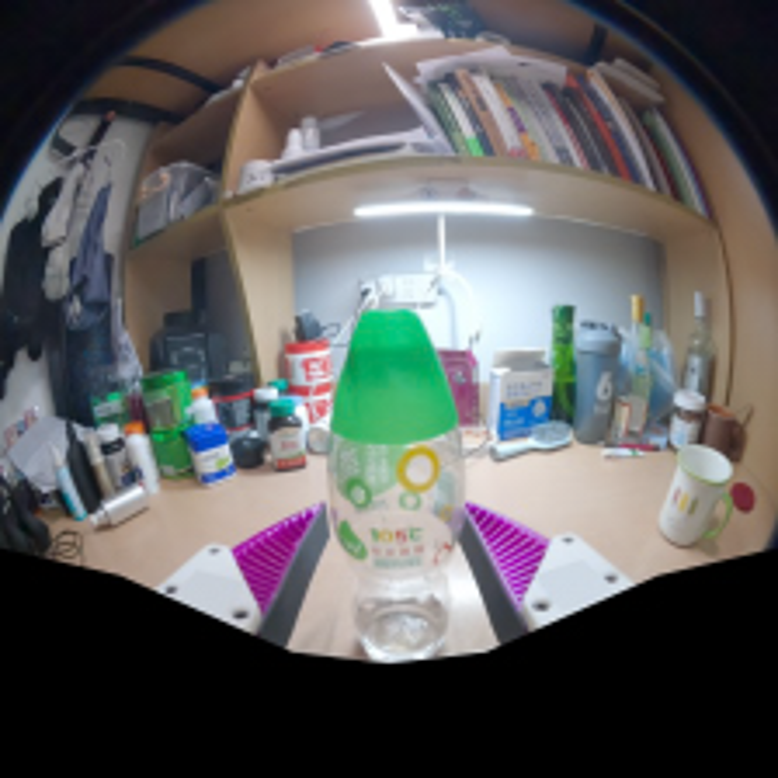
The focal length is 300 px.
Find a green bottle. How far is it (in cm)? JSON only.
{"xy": [394, 467], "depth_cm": 10.6}
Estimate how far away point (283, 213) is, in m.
0.493
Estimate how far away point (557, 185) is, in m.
0.348
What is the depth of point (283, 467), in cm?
44.8
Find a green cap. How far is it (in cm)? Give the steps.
Pixel: (394, 387)
Edge pixels: (394, 310), (394, 442)
Size in the image = 442 - 310 = 132 px
Physical size ≈ 4.9 cm
Distance from the camera = focal length × physical size / size in the image = 300 × 4.9 / 132 = 11.1 cm
